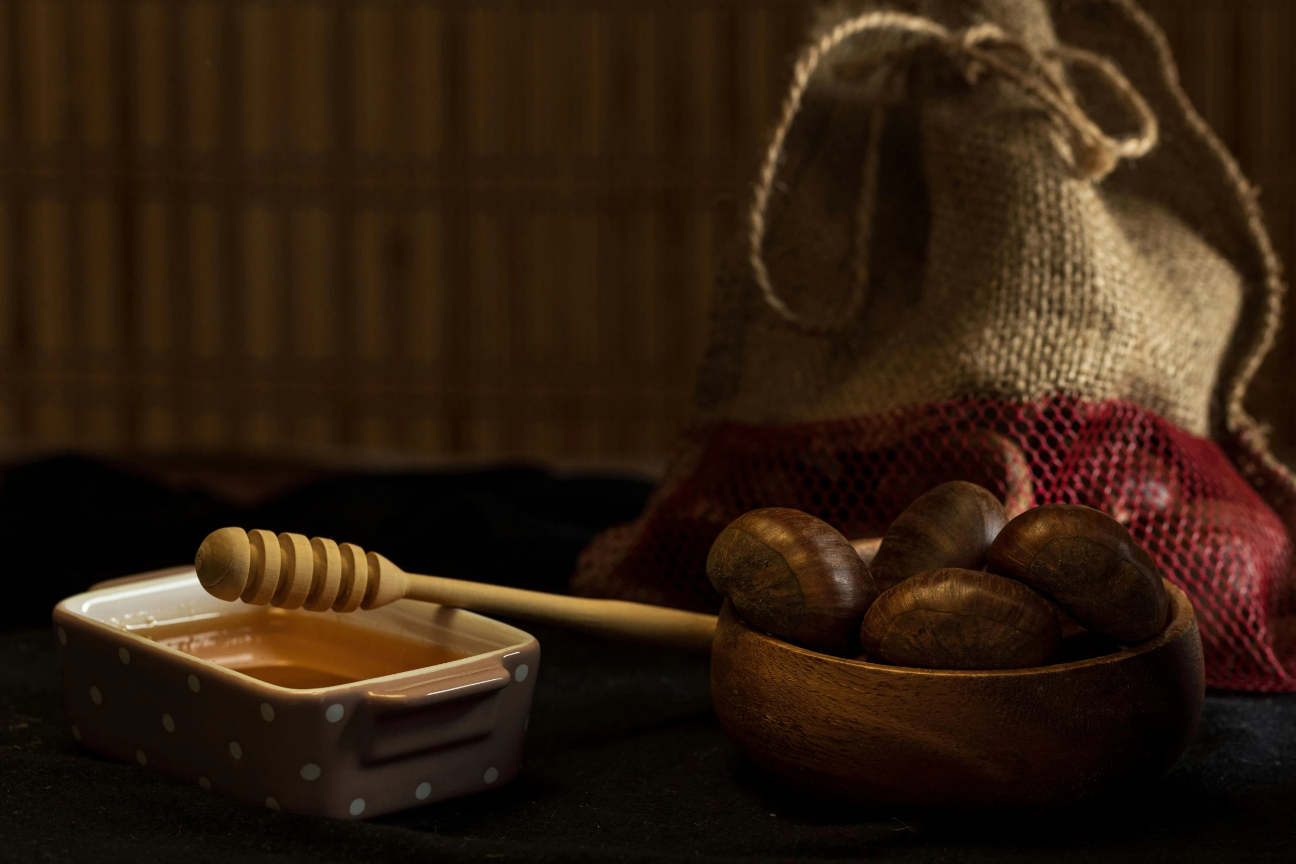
the chestnut at (960, 622) camera depth: 15.9 inches
the wooden bowl at (960, 719) camera depth: 15.8 inches
the wooden honey dipper at (387, 582) camera depth: 18.0 inches
the polka dot dish at (287, 711) camera depth: 16.0 inches
the pile of chestnut at (943, 582) camera depth: 16.1 inches
the spot at (509, 698) camera depth: 17.1 inches
true distance the wooden bowl at (960, 719) to the polka dot dish at (287, 711): 5.1 inches
camera depth of the spot at (1162, 355): 22.1 inches
